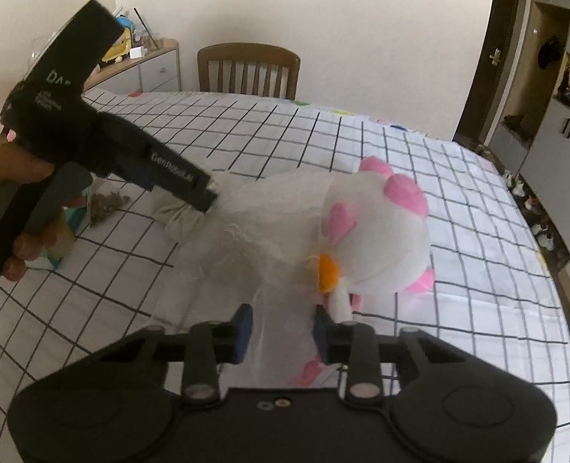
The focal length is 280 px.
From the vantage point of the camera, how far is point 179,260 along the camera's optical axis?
0.729ft

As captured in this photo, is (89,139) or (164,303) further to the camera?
(164,303)

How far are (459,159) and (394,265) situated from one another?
0.373 meters

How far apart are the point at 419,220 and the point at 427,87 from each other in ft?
3.716

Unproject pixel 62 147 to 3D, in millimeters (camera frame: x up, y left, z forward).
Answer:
(48, 120, 112)

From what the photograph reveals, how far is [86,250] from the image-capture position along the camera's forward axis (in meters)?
0.220

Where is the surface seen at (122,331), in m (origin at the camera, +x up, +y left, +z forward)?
(-0.072, 0.120, 0.172)

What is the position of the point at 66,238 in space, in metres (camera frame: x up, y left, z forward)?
(-0.002, 0.144, 0.143)

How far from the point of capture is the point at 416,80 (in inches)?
37.55

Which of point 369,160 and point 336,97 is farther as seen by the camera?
point 336,97

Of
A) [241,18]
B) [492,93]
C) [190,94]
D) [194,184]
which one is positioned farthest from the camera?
[492,93]

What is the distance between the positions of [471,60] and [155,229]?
1.284 meters

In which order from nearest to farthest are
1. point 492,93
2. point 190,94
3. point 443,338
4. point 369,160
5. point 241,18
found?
point 443,338 → point 369,160 → point 190,94 → point 241,18 → point 492,93

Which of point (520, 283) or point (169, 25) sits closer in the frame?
point (520, 283)

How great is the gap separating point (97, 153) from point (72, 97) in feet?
0.123

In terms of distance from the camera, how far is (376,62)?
0.942 metres

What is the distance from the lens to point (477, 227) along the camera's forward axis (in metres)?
0.287

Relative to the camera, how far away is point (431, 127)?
108.2 cm

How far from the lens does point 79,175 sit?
135 mm

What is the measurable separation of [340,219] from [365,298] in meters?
0.081

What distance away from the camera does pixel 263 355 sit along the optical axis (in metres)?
0.166

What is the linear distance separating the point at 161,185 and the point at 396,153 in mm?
346

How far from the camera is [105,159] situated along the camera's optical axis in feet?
0.423
